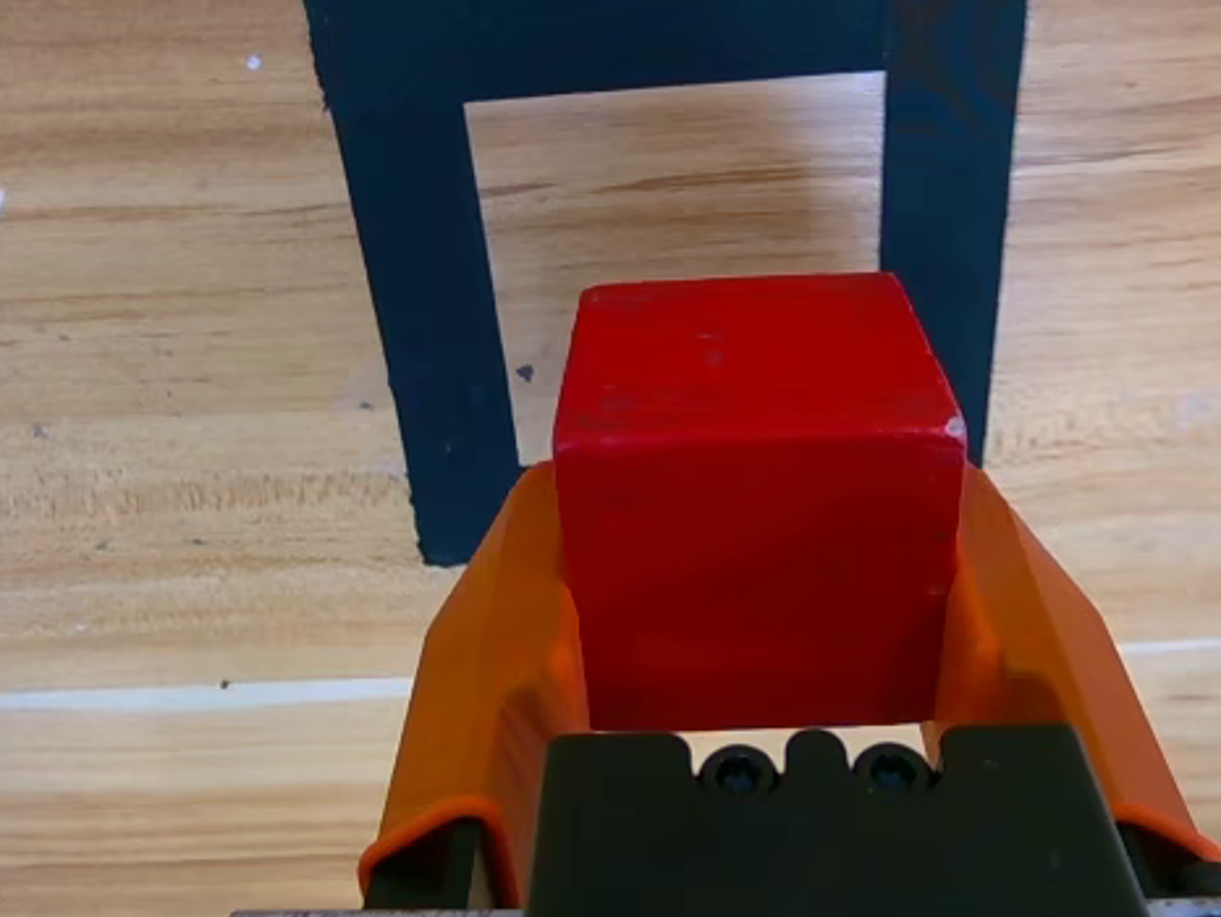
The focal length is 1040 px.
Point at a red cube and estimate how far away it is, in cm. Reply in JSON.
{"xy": [763, 428], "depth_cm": 9.9}
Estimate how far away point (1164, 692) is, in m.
0.21
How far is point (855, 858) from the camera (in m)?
0.07
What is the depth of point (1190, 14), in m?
0.15
